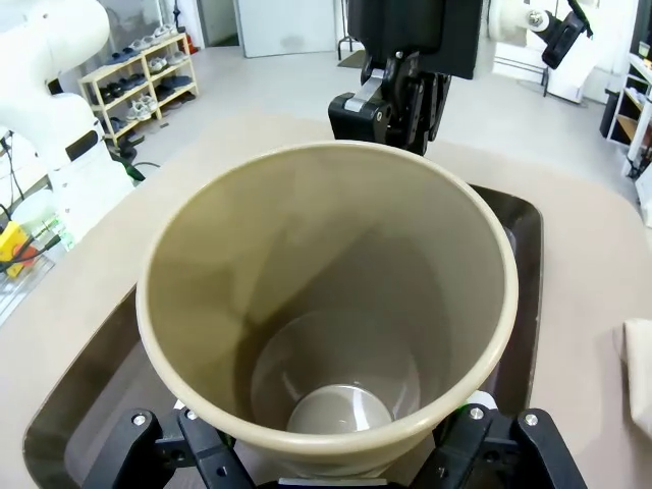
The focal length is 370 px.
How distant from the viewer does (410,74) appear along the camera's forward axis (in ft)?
0.642

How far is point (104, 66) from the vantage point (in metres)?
2.186

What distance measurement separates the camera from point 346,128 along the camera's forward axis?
7.71 inches

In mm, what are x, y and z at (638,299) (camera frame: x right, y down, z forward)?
(282, 42, 253)

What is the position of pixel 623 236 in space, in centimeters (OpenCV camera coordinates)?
(31.5, -1.8, 30.9)

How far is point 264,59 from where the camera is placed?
3.557 metres

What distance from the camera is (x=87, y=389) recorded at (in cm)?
21.5

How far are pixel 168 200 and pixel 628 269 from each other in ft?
1.614

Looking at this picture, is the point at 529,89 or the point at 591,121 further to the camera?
the point at 529,89

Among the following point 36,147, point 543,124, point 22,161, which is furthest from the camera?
point 543,124

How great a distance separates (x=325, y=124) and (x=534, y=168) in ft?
0.924

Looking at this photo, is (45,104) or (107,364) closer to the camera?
(107,364)

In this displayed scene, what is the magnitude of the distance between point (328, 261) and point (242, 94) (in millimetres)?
3124

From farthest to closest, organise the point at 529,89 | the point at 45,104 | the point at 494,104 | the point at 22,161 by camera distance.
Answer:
1. the point at 529,89
2. the point at 494,104
3. the point at 22,161
4. the point at 45,104

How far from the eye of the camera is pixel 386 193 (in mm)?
121

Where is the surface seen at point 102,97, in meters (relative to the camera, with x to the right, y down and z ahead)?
(-1.669, -1.142, 2.175)

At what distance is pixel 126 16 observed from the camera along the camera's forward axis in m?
2.366

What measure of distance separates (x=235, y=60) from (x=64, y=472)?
13.977 feet

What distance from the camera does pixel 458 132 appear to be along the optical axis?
219.4cm

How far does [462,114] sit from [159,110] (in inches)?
90.60

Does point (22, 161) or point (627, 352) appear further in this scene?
point (22, 161)

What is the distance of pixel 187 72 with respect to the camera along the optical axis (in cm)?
286.4

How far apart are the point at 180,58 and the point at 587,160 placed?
3.245 m
